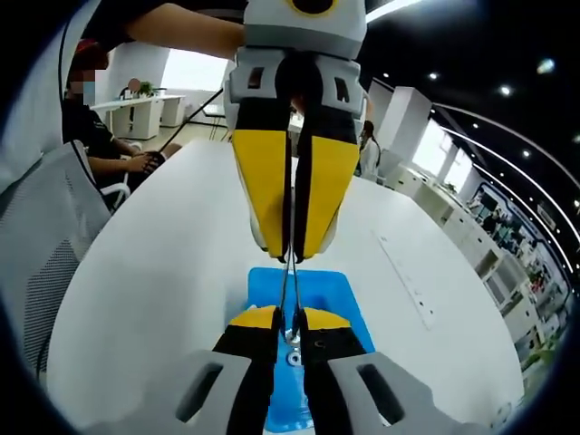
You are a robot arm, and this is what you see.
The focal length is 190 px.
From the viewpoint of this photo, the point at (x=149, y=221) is 25.5 cm away.
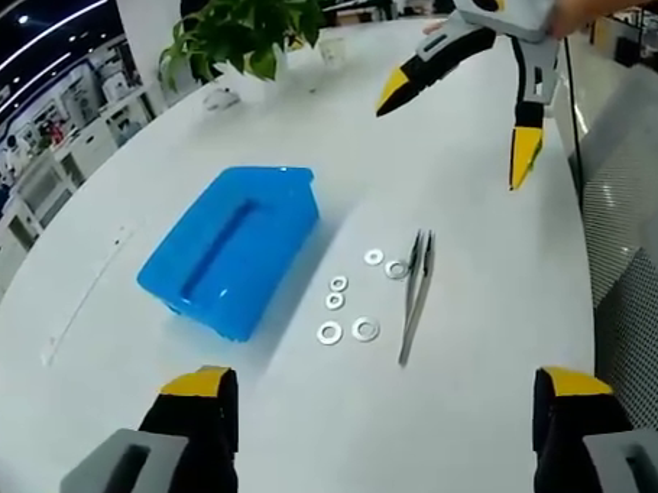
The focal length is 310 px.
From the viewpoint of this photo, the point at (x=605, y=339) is 16.8 cm away.
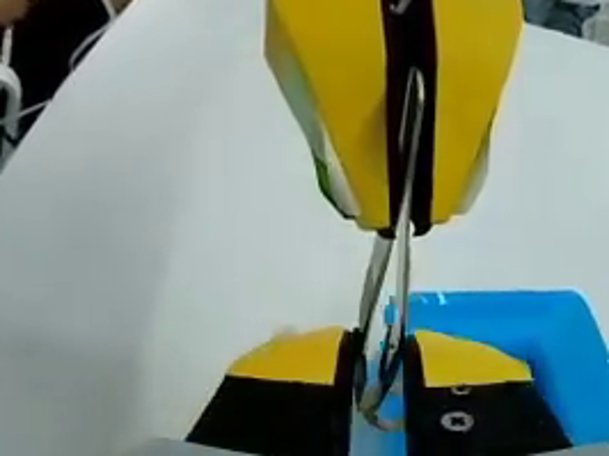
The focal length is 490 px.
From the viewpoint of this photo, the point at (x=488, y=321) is 25.3 cm away.
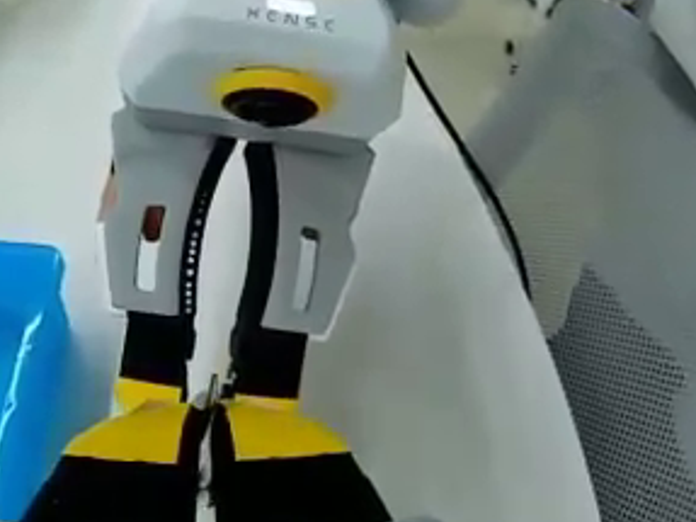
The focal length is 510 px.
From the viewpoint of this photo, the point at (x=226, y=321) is 25.9 cm away.
